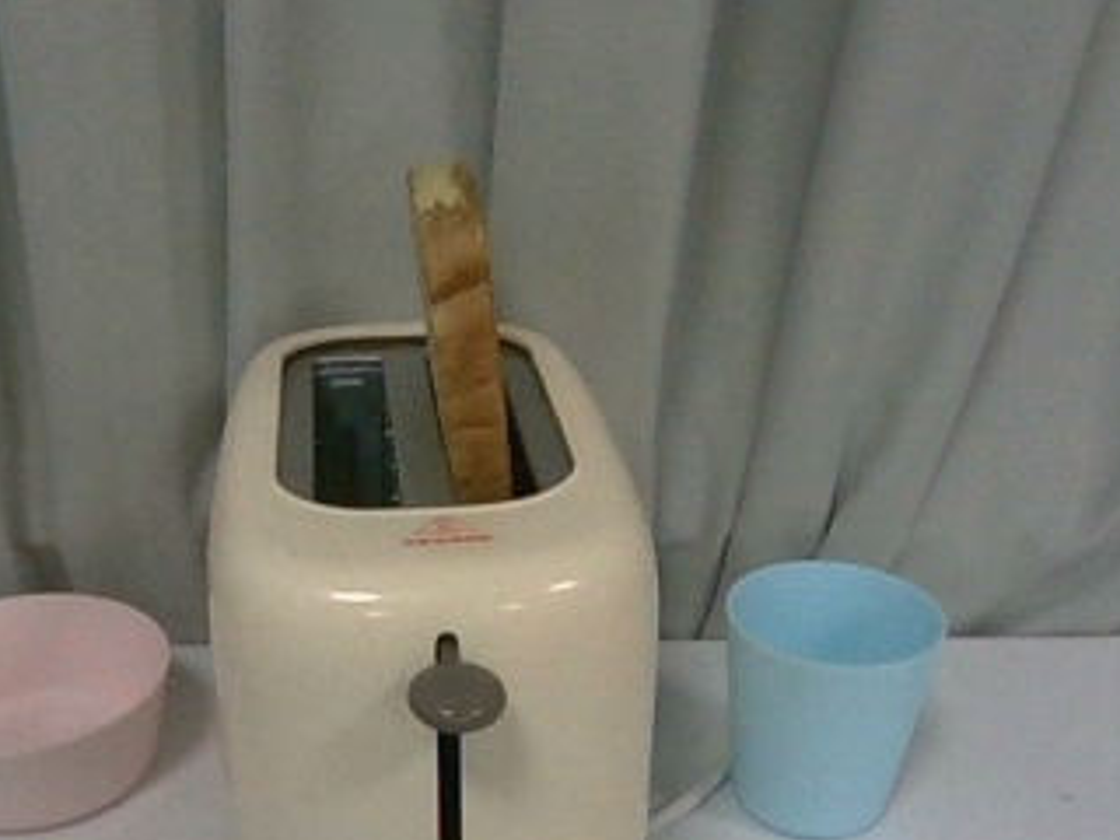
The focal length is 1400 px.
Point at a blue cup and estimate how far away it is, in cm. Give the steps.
Pixel: (838, 771)
Endpoints: (771, 826), (851, 565)
Size in the image = √((851 - 771)² + (826 - 565)²) = 273 px
Physical size ≈ 10.1 cm
Distance from the camera = focal length × physical size / size in the image = 1400 × 10.1 / 273 = 51.8 cm
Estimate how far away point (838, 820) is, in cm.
50.3
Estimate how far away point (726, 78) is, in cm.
48.3
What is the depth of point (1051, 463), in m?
0.56
